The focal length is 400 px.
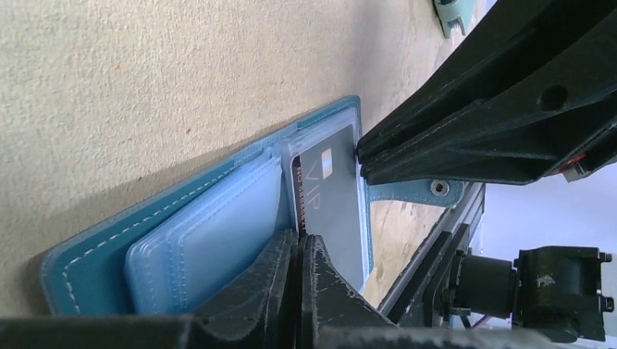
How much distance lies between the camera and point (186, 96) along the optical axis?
0.364 feet

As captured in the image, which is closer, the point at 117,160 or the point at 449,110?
the point at 117,160

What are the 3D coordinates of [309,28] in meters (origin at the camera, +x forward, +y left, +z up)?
(0.162, 0.000, 0.060)

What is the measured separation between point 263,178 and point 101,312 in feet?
0.198

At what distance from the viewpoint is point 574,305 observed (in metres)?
0.352

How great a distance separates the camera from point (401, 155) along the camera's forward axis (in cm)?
16.6

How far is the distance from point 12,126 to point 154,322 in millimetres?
64

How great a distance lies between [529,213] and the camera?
67.2cm

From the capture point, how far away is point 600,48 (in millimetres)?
115

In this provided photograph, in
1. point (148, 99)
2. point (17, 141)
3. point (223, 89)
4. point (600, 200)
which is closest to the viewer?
point (17, 141)

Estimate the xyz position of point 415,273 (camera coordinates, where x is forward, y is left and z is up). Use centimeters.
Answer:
(35.1, -9.5, -8.8)

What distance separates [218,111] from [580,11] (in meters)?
0.122

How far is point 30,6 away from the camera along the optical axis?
7.6 cm

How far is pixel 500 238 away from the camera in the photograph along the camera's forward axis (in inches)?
27.88

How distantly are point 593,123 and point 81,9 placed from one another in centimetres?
16.1

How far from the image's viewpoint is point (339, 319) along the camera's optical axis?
0.236 ft

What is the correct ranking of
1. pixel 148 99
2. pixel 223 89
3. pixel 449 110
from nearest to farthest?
pixel 148 99, pixel 223 89, pixel 449 110

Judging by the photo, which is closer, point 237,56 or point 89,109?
point 89,109

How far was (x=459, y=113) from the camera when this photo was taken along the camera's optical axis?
15.1cm

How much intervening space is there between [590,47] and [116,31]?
0.132 m

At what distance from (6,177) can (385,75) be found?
8.06 inches

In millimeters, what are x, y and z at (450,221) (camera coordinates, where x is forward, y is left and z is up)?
(480, -174, -57)
